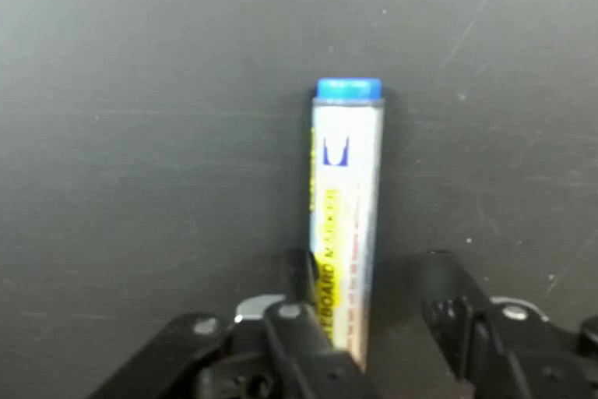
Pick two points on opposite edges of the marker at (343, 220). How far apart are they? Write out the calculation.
Physical size ≈ 1.8 cm
Edge pixels: (309, 218), (375, 223)
Apparent size = sqrt((375 - 309)^2 + (223 - 218)^2) = 66 px
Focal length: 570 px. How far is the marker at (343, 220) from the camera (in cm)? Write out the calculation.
Distance from the camera = focal length * physical size / apparent size = 570 * 1.8 / 66 = 15.5 cm
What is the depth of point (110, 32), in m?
0.158
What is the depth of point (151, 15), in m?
0.156
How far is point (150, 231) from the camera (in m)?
0.173
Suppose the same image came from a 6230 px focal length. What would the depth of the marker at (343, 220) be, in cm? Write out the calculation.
Distance from the camera = focal length * physical size / apparent size = 6230 * 1.8 / 66 = 169.9 cm
